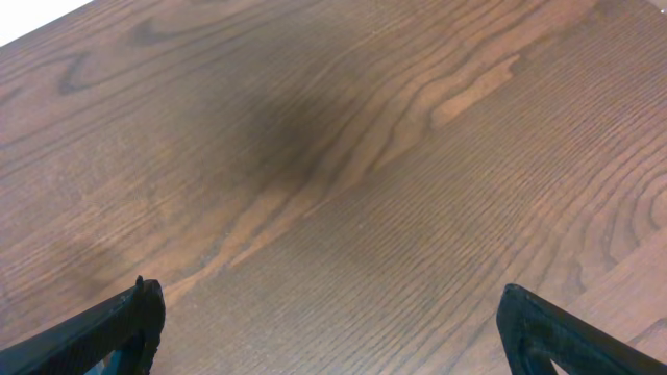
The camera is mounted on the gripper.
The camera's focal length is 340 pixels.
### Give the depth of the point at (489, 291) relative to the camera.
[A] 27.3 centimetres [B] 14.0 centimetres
[A] 27.3 centimetres

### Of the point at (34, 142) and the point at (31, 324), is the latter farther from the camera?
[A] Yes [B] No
[B] No

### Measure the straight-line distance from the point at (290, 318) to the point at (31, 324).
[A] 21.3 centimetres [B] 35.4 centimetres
[A] 21.3 centimetres

